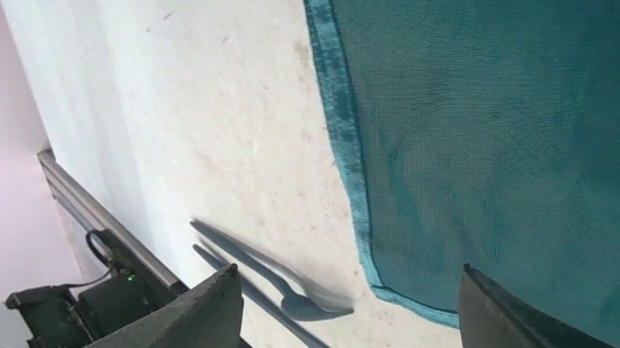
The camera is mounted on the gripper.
For alignment with the fabric at pixel (582, 85), what lateral step should the arm take in mm?
67 right

